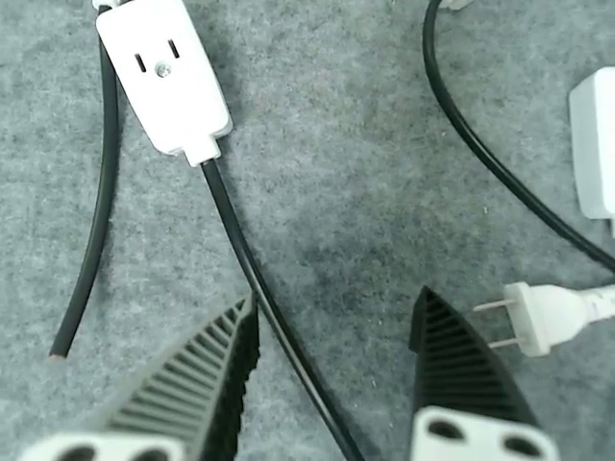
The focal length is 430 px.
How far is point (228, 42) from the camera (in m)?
0.171
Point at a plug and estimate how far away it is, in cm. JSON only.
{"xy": [148, 36], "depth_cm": 14.4}
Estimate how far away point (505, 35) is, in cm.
16.7
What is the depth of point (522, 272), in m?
0.155
